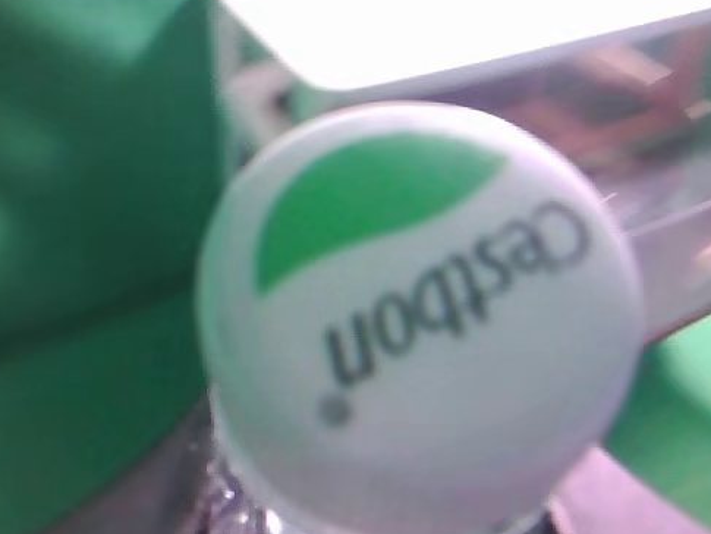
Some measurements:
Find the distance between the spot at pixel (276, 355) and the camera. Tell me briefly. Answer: Approximately 6.3cm.
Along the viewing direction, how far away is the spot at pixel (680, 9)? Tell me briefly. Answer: Around 46.8cm.
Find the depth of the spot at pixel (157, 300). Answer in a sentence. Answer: It's about 66.7cm away.
